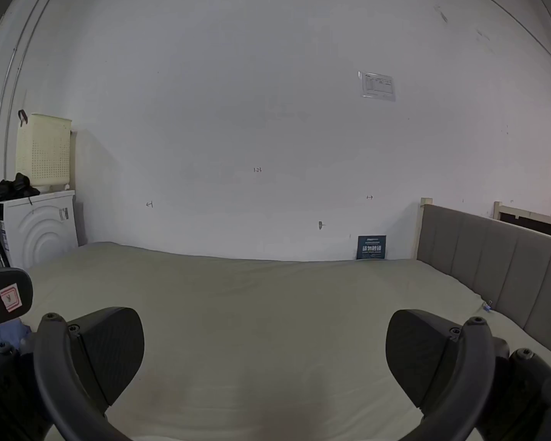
- For this image, is the surface at (126, 105) less than 200 cm away from the camera? Answer yes or no.
- Yes.
- How far into the scene is the surface at (232, 301), counting from the camera? Give it in centimeters.
- 71.9 cm.
- Roughly how far is the surface at (219, 179) from the surface at (333, 157) in the actual scene? Give it in centimeters.
- I get 61.1 cm.
- Estimate the true distance between the surface at (410, 205) and the surface at (421, 283). Give it in centimeters.
- I get 51.8 cm.
- I need to know: is the surface at (333, 157) nearer the camera than the surface at (421, 283) is? Answer yes or no.
- No.
